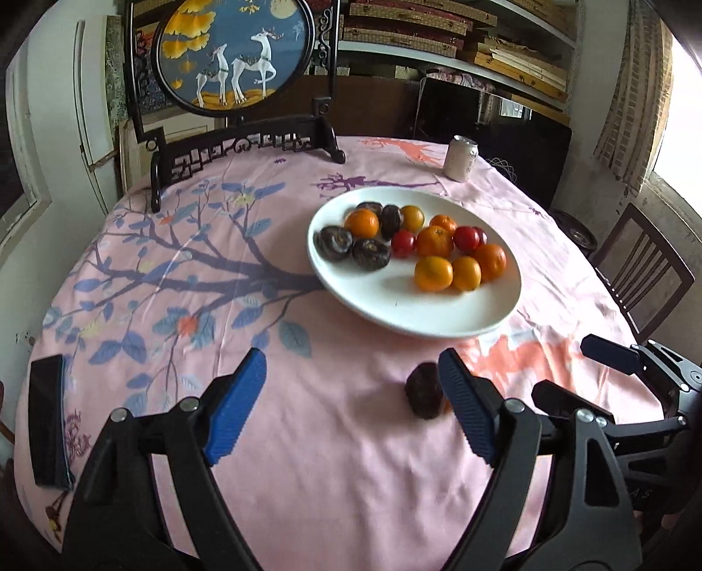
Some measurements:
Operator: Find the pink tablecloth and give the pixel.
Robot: (307, 483)
